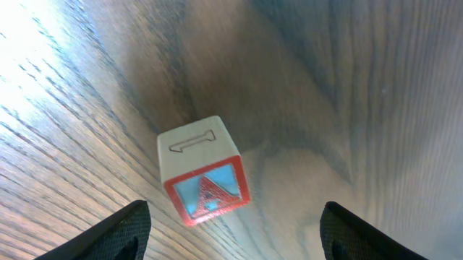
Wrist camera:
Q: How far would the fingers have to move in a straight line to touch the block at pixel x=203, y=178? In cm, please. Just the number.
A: 2.2
